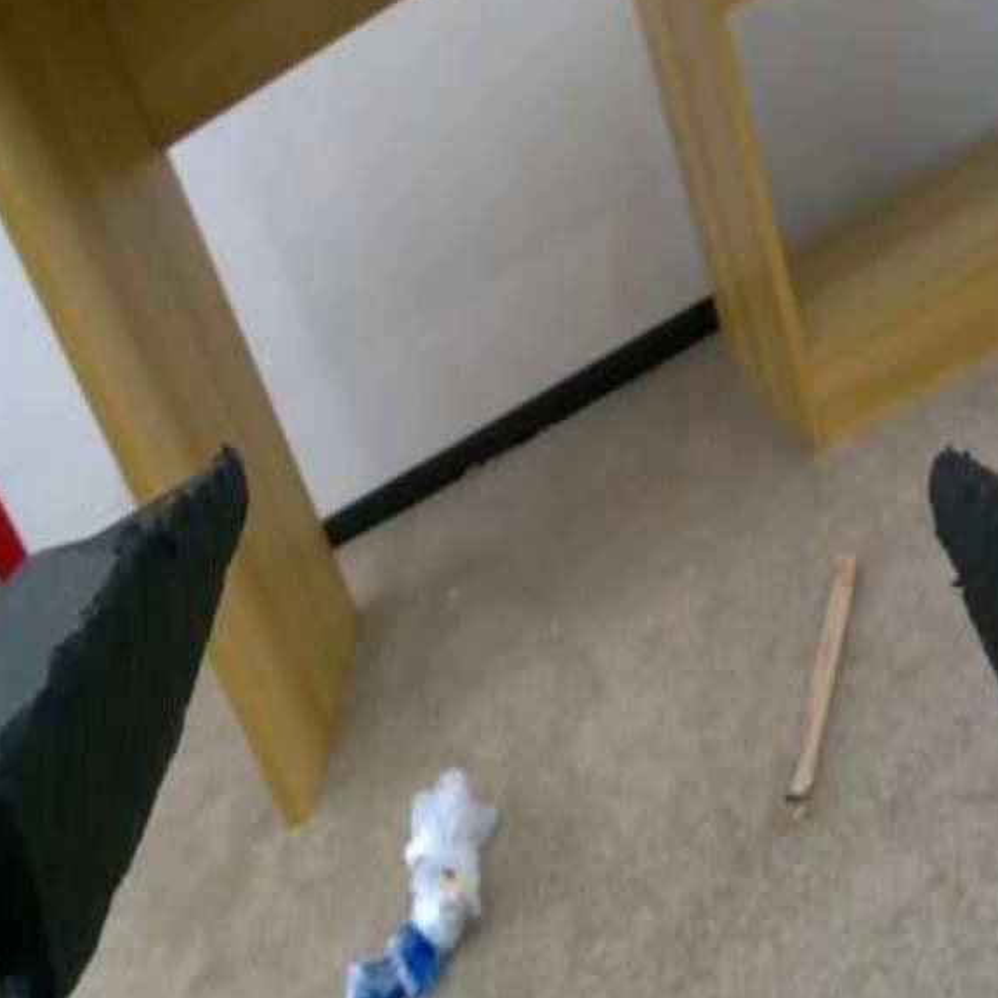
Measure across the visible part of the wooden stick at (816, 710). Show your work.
Real size ≈ 23.7 cm
Edges: (794, 814), (850, 554)
Size in the image = √((850 − 794)² + (814 − 554)²) = 266 px
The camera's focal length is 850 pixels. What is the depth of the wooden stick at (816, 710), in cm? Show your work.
Depth = focal length × real size / size in the image = 850 × 23.7 / 266 = 75.7 cm
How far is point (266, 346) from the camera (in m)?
1.471
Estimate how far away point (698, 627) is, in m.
0.870
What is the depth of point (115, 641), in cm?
8.7
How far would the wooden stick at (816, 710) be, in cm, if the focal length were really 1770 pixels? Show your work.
Depth = focal length × real size / size in the image = 1770 × 23.7 / 266 = 157.7 cm
